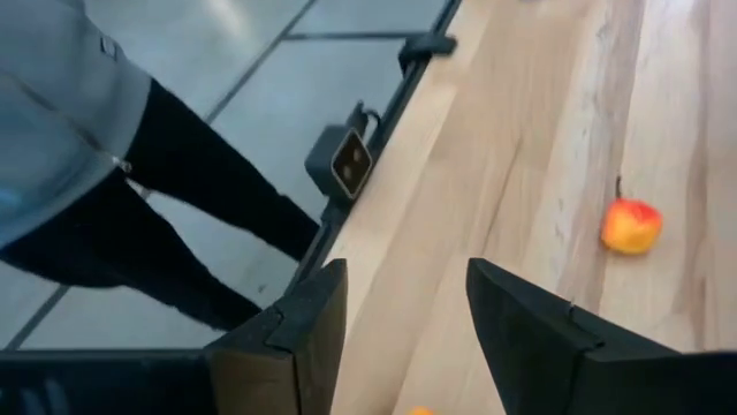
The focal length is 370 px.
Need the closer of point (519, 295) and point (593, 21) to the camera. Use a full sentence.
The nearer to the camera, of point (519, 295) and point (593, 21), is point (519, 295).
Where along the depth axis is point (400, 20), counting from the camera? Use a full sentence.
Point (400, 20) has a depth from the camera of 212.4 centimetres.
In terms of depth, which comes first from the camera: point (704, 52) or point (221, 105)? Use a full sentence.
The nearer to the camera, of point (704, 52) and point (221, 105), is point (704, 52).
Find the distance between point (294, 48) and the camera. Use a full sentence.
Point (294, 48) has a depth from the camera of 230.0 centimetres.
Is point (448, 45) more than 20 centimetres from where the picture was taken? (yes/no)
Yes
Next, the distance between point (519, 295) and point (294, 48). Use a full sentence.
Measured point to point, point (519, 295) and point (294, 48) are 249.5 centimetres apart.
